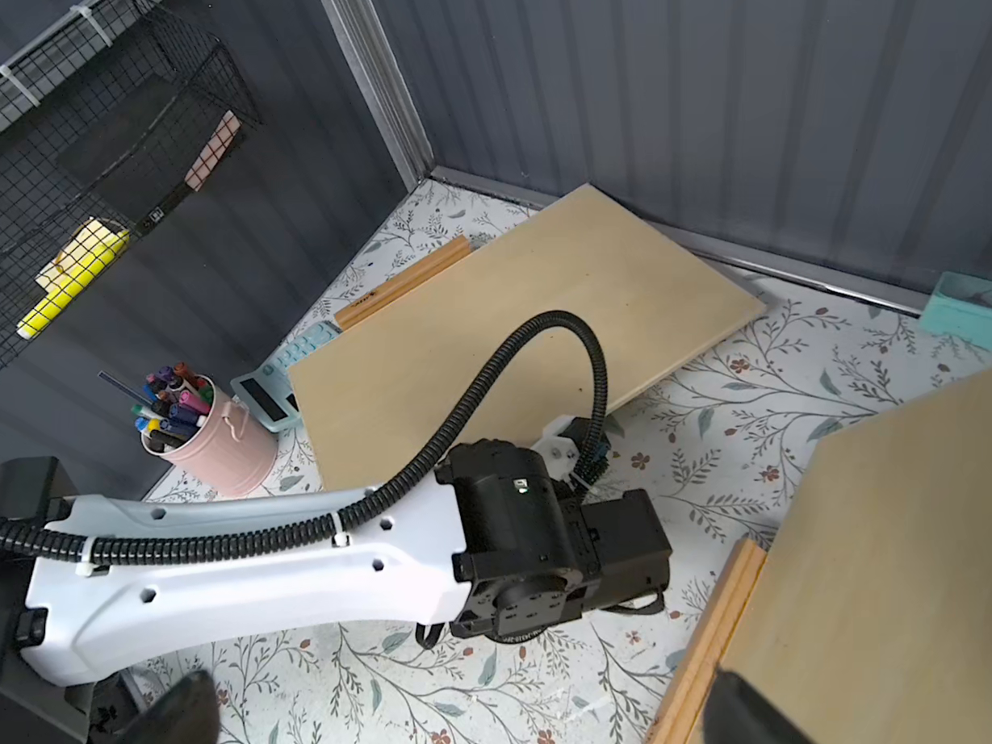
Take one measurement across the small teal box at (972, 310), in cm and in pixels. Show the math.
Actual span ≈ 5.6 cm
Opposite edges: (964, 339), (982, 278)
Span in pixels = √((982 − 964)² + (339 − 278)²) = 64 px
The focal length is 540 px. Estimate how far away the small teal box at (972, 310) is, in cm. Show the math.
Depth = focal length × actual span / span in pixels = 540 × 5.6 / 64 = 47.2 cm
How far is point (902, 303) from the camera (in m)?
0.501
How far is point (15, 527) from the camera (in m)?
0.213
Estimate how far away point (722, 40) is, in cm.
46.0
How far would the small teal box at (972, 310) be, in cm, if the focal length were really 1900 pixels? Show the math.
Depth = focal length × actual span / span in pixels = 1900 × 5.6 / 64 = 166.2 cm
